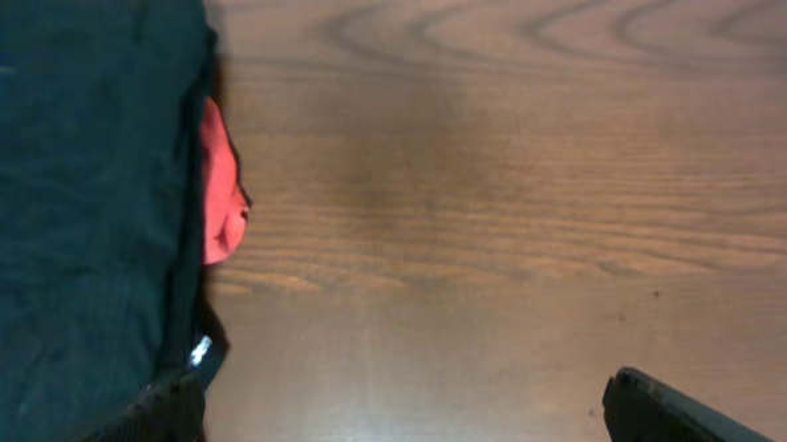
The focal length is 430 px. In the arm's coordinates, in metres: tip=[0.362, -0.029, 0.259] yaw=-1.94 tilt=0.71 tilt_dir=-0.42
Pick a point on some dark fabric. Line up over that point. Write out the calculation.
Dark fabric: pixel (92, 65)
Where the gripper would land: (391, 362)
Error right in the picture ~ -0.230 m
Error up in the picture ~ 0.215 m
Picture right, in the arm's axes = (cos(yaw), sin(yaw)) = (cos(-1.94), sin(-1.94)) = (-0.361, -0.933)
Picture up, in the arm's axes = (-sin(yaw), cos(yaw)) = (0.933, -0.361)
Move = error right * picture right + error up * picture up = -0.230 * (-0.361, -0.933) + 0.215 * (0.933, -0.361) = (0.284, 0.137) m
New position = tip + move = (0.362, -0.029) + (0.284, 0.137) = (0.646, 0.108) m
Length of the move = sqrt(0.284**2 + 0.137**2) = 0.315 m
Lined up before the move (within 0.02 m)? 0.315 >= 0.02, so no
